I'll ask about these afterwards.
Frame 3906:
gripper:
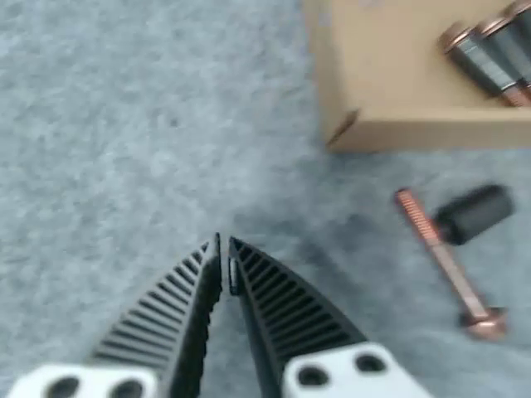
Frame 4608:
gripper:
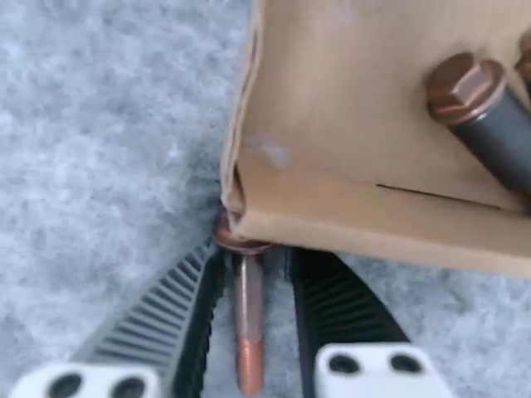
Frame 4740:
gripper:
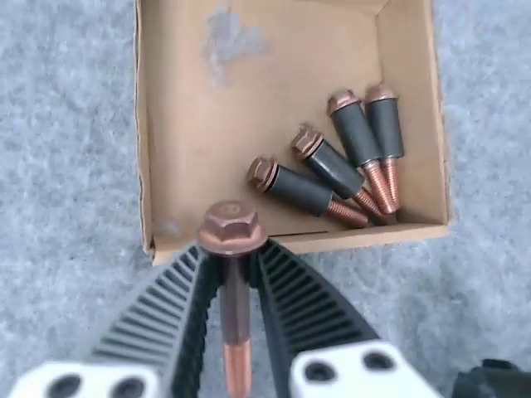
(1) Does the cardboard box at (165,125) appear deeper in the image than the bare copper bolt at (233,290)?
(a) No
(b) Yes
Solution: (b) Yes
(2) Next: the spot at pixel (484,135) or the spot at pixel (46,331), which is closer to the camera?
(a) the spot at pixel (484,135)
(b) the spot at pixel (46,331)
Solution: (b) the spot at pixel (46,331)
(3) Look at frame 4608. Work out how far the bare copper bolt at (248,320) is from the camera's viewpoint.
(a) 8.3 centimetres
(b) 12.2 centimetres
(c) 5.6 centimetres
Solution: (b) 12.2 centimetres
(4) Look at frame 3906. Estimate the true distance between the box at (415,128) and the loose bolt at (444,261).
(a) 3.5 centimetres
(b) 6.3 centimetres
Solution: (b) 6.3 centimetres
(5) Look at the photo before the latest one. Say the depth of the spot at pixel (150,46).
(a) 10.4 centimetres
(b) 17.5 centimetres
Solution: (a) 10.4 centimetres
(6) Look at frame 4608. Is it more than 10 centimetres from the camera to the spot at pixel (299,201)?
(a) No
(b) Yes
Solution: (a) No
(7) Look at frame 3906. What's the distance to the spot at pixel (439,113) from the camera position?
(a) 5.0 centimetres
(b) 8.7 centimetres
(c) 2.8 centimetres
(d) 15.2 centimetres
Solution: (d) 15.2 centimetres
